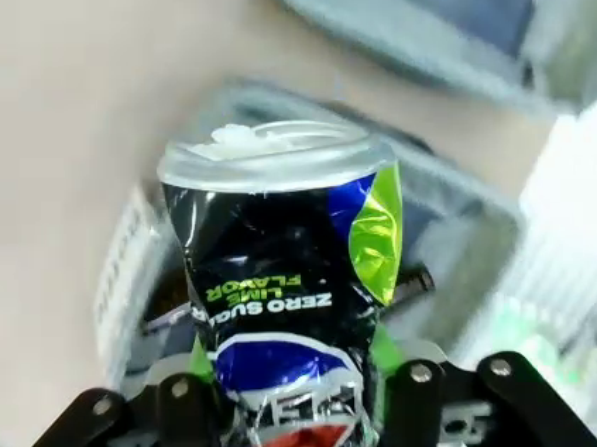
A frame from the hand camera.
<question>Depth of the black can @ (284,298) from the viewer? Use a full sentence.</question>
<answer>Relative to the camera, the black can @ (284,298) sits at a depth of 4.4 inches.</answer>
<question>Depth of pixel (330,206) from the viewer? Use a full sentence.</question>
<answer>Relative to the camera, pixel (330,206) sits at a depth of 4.3 inches.</answer>
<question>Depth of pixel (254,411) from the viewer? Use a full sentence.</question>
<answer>Relative to the camera, pixel (254,411) sits at a depth of 4.3 inches.</answer>
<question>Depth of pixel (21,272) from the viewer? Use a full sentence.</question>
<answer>Relative to the camera, pixel (21,272) sits at a depth of 14.6 inches.</answer>
